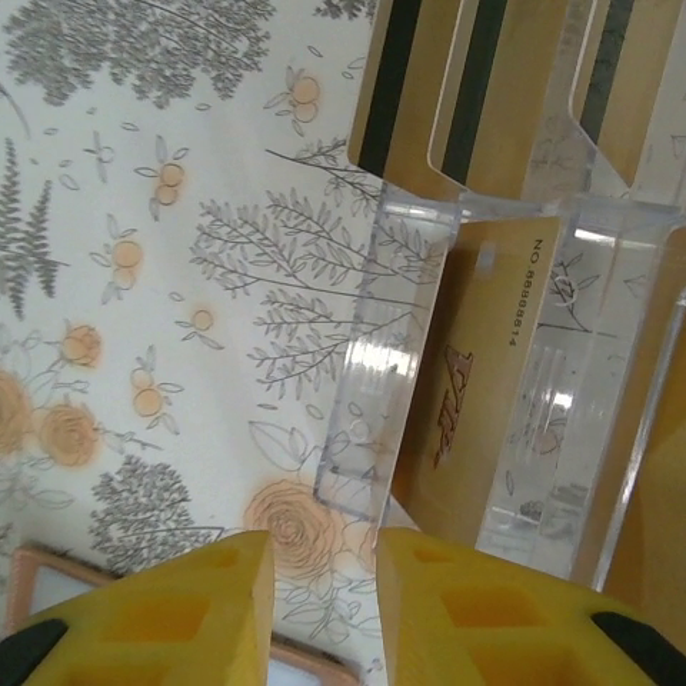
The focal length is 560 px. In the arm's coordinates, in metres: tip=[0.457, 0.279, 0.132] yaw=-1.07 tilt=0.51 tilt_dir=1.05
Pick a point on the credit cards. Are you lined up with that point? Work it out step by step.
Credit cards: at (422, 100)
Spot straight below the gripper: (394, 457)
Offset right in the picture ~ 0.011 m
Offset up in the picture ~ 0.107 m
Picture right, in the arm's axes = (cos(yaw), sin(yaw)) = (cos(-1.07), sin(-1.07)) = (0.480, -0.877)
Picture up, in the arm's axes = (-sin(yaw), cos(yaw)) = (0.877, 0.480)
Move = offset right * picture right + offset up * picture up = 0.011 * (0.480, -0.877) + 0.107 * (0.877, 0.480) = (0.099, 0.042) m
Target = tip + move = (0.457, 0.279) + (0.099, 0.042) = (0.556, 0.321) m
Distance to move = sqrt(0.099**2 + 0.042**2) = 0.108 m
Lined up (within 0.02 m)? 0.108 >= 0.02, so no
